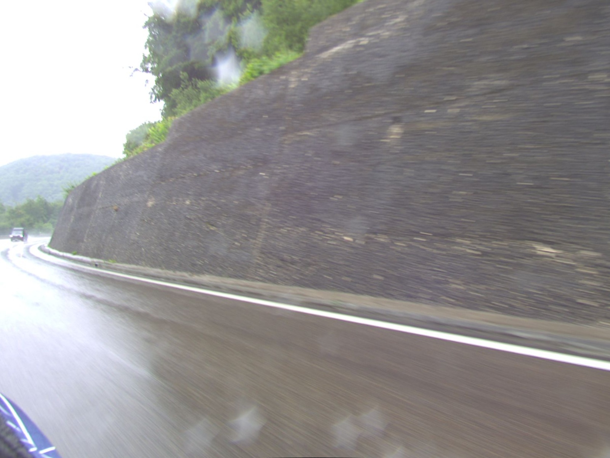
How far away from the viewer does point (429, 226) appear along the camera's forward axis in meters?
7.68

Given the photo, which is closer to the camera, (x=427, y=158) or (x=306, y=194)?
(x=427, y=158)

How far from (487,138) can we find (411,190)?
1753 mm

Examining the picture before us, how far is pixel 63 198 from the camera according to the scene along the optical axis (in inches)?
1909

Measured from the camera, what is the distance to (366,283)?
8275mm

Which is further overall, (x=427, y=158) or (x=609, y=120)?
(x=427, y=158)

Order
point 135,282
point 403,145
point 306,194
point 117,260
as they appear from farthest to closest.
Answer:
point 117,260, point 135,282, point 306,194, point 403,145

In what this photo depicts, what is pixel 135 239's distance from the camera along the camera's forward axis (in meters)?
18.7

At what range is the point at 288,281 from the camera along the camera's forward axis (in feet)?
32.8

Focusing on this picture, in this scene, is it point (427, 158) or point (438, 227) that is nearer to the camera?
point (438, 227)

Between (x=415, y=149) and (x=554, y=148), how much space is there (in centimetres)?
273

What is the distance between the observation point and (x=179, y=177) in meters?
16.8

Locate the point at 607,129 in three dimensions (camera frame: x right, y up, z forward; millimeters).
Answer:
(4813, 1527, 5882)

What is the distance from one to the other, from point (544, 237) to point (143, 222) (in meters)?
17.1

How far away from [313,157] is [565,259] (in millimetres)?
6590

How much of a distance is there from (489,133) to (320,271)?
4.75 meters

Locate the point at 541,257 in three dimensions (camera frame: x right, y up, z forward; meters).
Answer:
(3.88, -0.45, 6.10)

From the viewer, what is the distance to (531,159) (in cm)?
659

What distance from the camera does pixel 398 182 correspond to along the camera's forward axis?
27.7 feet

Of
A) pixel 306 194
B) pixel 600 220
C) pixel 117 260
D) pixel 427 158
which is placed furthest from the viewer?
pixel 117 260

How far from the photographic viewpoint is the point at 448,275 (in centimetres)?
709

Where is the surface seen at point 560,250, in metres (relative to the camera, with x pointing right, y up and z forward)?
(4.09, -0.34, 5.95)

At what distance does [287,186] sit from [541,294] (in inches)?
276
